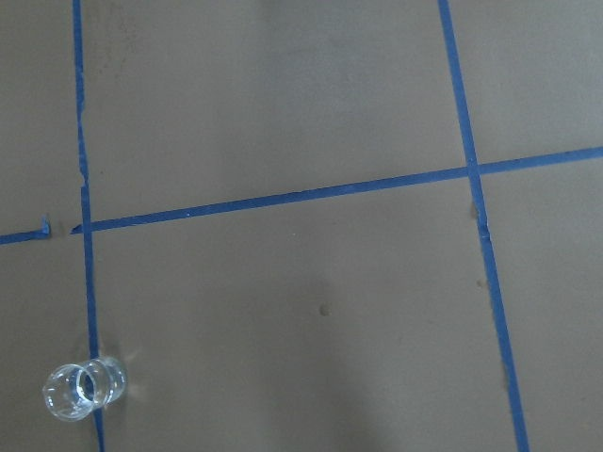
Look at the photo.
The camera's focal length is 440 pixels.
Question: What's the distance to pixel 104,74 from the camera position?
A) 484 mm B) 702 mm
Answer: A) 484 mm

Question: What's the distance to pixel 261,214 from the camera position?
A) 122 mm B) 233 mm C) 444 mm
Answer: C) 444 mm

Question: What's the distance to pixel 418,173 from the camera position?
A) 877 mm B) 429 mm
Answer: B) 429 mm

Question: What's the distance to pixel 552,66 from the camera position?
A) 607 mm B) 297 mm C) 207 mm D) 425 mm
Answer: D) 425 mm

Question: What's the distance to pixel 329,53 from the camera position?
A) 1763 mm B) 895 mm C) 454 mm D) 3474 mm
Answer: C) 454 mm

Question: What's the distance to pixel 329,322 from the camera position?
A) 101 mm B) 207 mm C) 424 mm
Answer: C) 424 mm

Question: Is it more than 300 mm from the camera to pixel 284,50?
A) No B) Yes
Answer: B) Yes

Question: How far from pixel 418,173 is pixel 329,53?
A) 247 mm B) 157 mm
Answer: B) 157 mm

